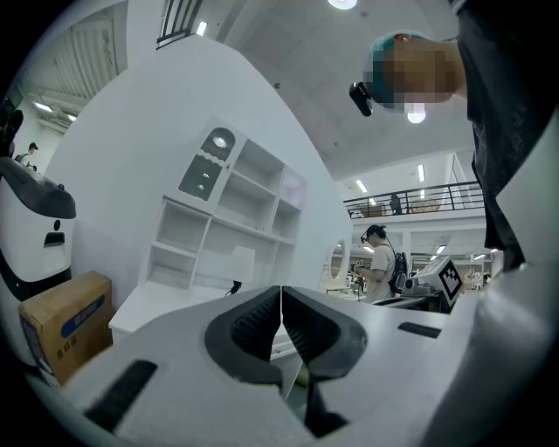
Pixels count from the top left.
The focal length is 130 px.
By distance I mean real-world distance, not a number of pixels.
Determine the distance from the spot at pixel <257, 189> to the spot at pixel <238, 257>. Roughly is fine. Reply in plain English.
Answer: approx 21 in
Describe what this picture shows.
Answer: A fisheye view past a dark two-jawed gripper shows a white shelving unit with a small lamp, a box on the left, and people wearing head-mounted gear in a large, bright indoor space.
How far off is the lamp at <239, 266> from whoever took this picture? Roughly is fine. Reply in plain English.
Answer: 25 in, roughly.
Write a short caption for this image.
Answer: Gripper facing a white shelving unit in a workspace
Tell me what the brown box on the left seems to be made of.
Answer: Cardboard
